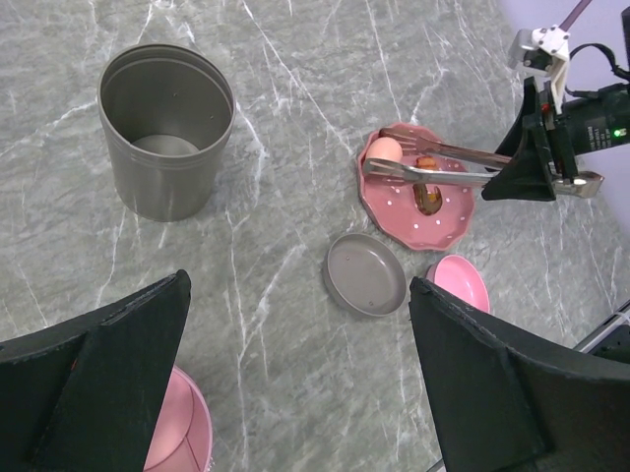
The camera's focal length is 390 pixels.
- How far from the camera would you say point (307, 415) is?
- 42.7 cm.
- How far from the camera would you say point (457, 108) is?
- 66.0 cm.
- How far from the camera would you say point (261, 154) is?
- 49.6 cm.
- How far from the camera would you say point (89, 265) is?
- 38.8 cm.
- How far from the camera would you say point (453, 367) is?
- 10.3 cm.
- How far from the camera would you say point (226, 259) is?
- 44.2 cm.
